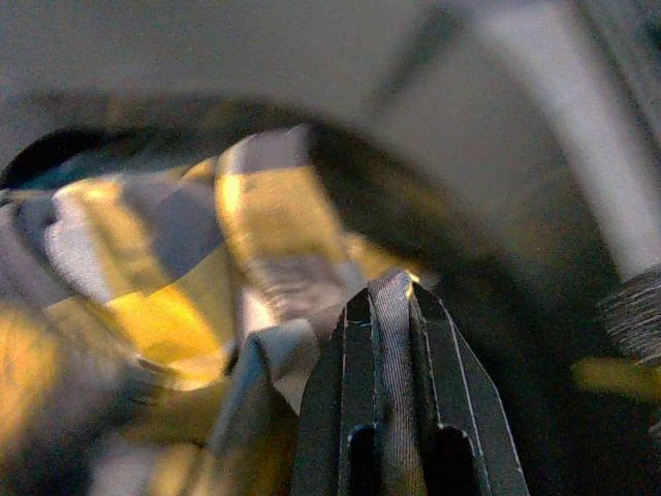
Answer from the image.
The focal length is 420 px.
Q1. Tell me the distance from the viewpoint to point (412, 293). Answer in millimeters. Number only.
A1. 100

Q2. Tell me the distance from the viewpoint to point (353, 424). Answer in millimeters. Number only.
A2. 69

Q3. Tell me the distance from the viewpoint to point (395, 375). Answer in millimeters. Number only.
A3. 83

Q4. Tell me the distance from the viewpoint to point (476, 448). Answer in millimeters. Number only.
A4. 64

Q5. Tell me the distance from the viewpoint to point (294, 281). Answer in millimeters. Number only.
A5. 135

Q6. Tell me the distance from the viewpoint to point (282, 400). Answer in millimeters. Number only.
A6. 101

